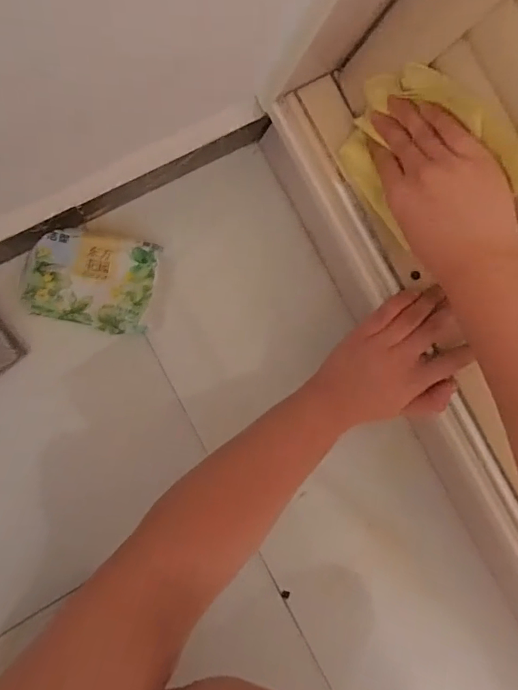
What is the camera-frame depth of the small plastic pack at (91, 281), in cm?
48.5
